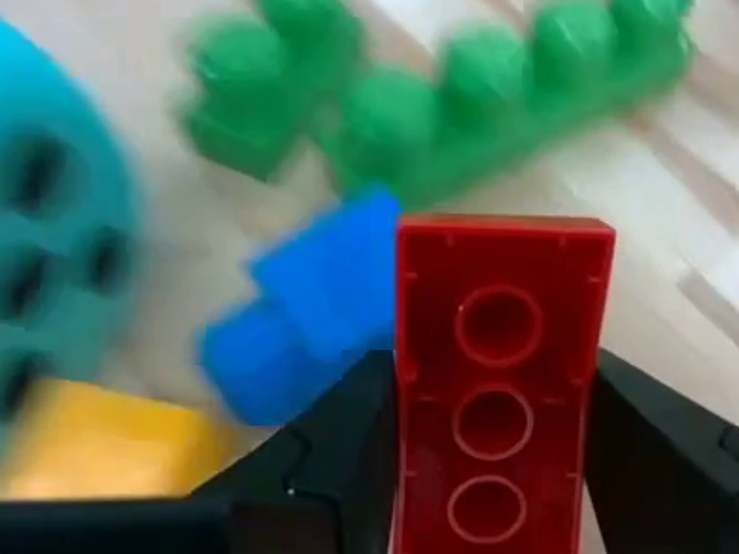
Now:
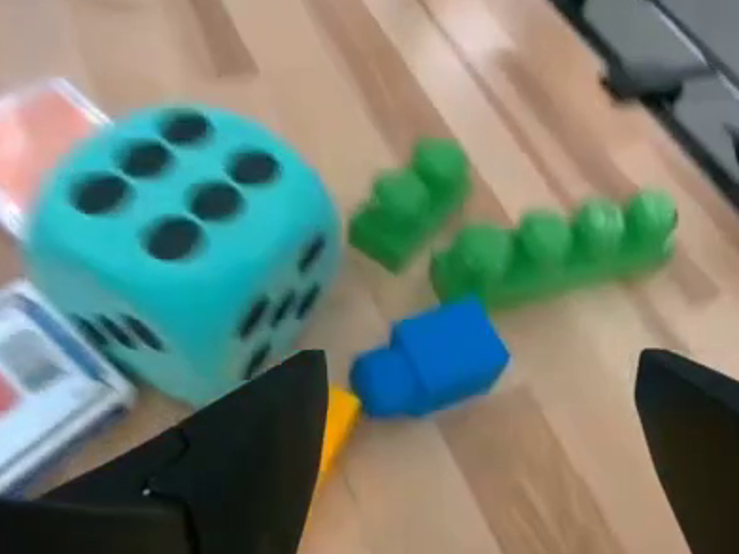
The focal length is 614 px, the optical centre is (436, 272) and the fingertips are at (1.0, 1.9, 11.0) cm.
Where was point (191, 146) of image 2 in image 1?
out of view
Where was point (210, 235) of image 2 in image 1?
out of view
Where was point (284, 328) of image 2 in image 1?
[62, 316]
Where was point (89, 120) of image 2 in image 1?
out of view
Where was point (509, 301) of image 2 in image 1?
[452, 183]
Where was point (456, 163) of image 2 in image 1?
out of view
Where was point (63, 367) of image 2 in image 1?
out of view
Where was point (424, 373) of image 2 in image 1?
[305, 331]
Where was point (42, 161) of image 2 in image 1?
out of view
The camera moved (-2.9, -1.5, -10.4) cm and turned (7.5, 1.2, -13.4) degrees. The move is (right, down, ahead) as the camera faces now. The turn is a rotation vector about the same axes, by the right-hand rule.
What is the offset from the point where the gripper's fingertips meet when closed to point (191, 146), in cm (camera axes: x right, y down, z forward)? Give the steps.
Match in image 1: out of view, so can't triangulate
Depth ≈ 20.7 cm
Right of the camera = (x - centre x) · depth / focal length = (191 - 436) · 20.7 / 614 = -8.3 cm
Down from the camera = (y - centre y) · depth / focal length = (146 - 272) · 20.7 / 614 = -4.2 cm
From the fingertips = (right, down, depth) - fingertips = (-8.3, -4.2, 20.7) - (1.0, 1.9, 11.0) = (-9.3, -6.1, 9.7) cm
Between the fingers? no
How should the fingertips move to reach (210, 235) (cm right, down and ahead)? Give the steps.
Match in image 1: out of view, so can't triangulate
Depth ≈ 18.8 cm
Right of the camera = (x - centre x) · depth / focal length = (210 - 436) · 18.8 / 614 = -6.9 cm
Down from the camera = (y - centre y) · depth / focal length = (235 - 272) · 18.8 / 614 = -1.1 cm
From the fingertips = (right, down, depth) - fingertips = (-6.9, -1.1, 18.8) - (1.0, 1.9, 11.0) = (-7.9, -3.0, 7.8) cm
Between the fingers? no
